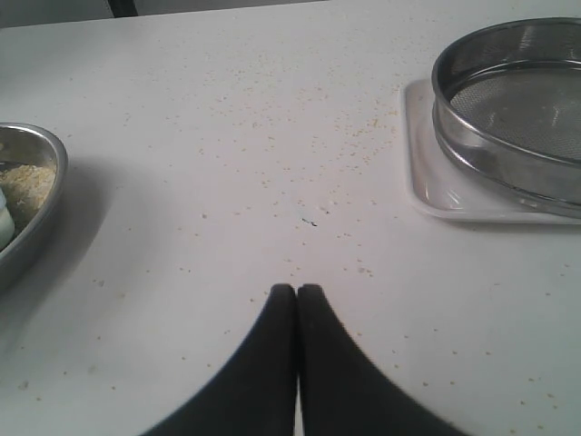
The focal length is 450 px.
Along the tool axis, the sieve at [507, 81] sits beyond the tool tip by 32 centimetres.
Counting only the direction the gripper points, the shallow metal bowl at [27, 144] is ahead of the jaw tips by 28 centimetres.
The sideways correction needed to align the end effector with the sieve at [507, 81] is 20 centimetres to the right.
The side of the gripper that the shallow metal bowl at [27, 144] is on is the left.
